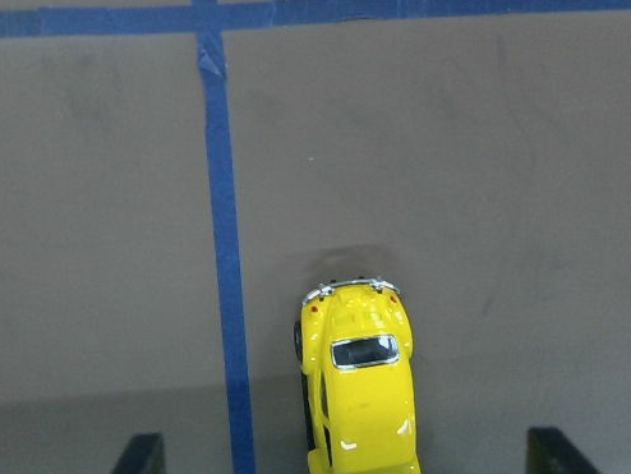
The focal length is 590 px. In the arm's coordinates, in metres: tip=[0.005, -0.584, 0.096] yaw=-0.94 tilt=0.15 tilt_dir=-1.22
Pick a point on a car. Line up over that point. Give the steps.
Car: at (353, 328)
Spot straight below the gripper: (299, 346)
Error right in the image ≈ 0.020 m
Error up in the image ≈ 0.009 m
Image right, in the arm's axes = (cos(yaw), sin(yaw)) = (cos(-0.94), sin(-0.94)) = (0.590, -0.808)
Image up, in the arm's axes = (-sin(yaw), cos(yaw)) = (0.808, 0.590)
Move = error right × image right + error up × image up = 0.020 × (0.590, -0.808) + 0.009 × (0.808, 0.590) = (0.019, -0.011) m
Goal = tip + move = (0.005, -0.584) + (0.019, -0.011) = (0.024, -0.595) m
Length of the move = √(0.019² + (-0.011)²) = 0.022 m
Lined up already (within 0.02 m)? 0.022 ≥ 0.02, so no
